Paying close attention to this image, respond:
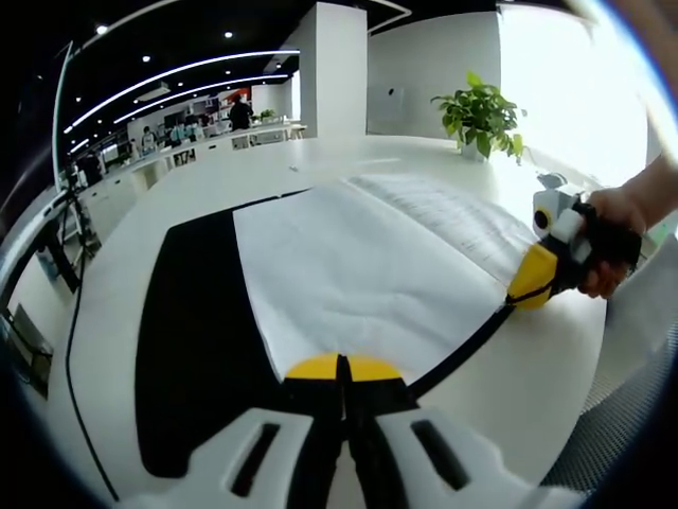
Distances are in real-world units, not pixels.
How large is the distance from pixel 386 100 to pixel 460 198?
3488 millimetres

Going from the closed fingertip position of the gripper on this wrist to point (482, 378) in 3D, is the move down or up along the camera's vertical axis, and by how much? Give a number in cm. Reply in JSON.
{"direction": "down", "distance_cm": 1.9}

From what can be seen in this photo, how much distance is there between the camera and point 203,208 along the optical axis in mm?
316

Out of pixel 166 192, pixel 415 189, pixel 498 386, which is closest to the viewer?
pixel 498 386

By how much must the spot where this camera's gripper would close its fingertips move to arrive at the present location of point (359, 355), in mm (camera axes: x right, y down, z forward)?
(7, 1, 7)

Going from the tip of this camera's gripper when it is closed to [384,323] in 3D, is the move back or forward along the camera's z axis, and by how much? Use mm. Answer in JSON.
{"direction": "forward", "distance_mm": 24}

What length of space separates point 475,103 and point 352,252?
86.2 cm

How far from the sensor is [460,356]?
0.118 meters

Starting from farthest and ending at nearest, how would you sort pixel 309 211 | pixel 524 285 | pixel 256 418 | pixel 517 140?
1. pixel 517 140
2. pixel 309 211
3. pixel 524 285
4. pixel 256 418

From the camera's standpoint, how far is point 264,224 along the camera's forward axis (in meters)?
0.256

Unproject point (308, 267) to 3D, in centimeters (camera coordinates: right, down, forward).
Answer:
(-2.8, 1.1, 18.9)

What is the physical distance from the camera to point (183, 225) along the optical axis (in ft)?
0.881

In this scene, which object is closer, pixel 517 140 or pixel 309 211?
pixel 309 211

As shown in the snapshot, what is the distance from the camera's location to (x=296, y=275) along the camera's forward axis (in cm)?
18.2

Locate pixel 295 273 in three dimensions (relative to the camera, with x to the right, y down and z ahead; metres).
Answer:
(-0.039, 0.015, 0.184)

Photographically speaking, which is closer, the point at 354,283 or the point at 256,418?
the point at 256,418

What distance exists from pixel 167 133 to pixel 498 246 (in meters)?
6.119

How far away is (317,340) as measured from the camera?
0.132 m

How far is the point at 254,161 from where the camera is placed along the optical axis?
580mm

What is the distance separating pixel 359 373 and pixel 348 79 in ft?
10.391

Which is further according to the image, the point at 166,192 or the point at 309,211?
the point at 166,192

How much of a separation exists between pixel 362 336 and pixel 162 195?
58.1 cm

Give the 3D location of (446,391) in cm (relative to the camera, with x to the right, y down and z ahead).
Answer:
(6.1, 7.9, 10.1)

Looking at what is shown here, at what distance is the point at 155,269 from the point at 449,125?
102.0 centimetres

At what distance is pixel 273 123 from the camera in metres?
3.553

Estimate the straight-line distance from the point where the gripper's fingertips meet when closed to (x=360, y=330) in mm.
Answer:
25

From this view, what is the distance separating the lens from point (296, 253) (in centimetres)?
20.5
